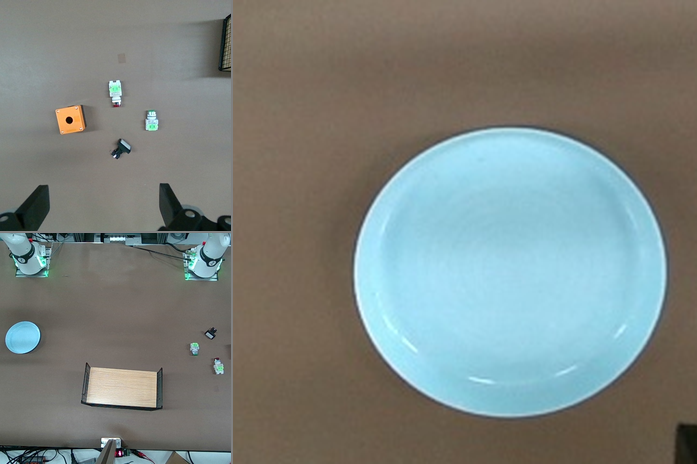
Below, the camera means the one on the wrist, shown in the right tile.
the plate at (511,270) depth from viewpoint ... 51.8 centimetres
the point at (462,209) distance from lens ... 50.6 centimetres
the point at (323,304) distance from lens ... 53.5 centimetres
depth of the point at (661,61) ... 47.1 centimetres
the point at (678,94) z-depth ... 47.7 centimetres
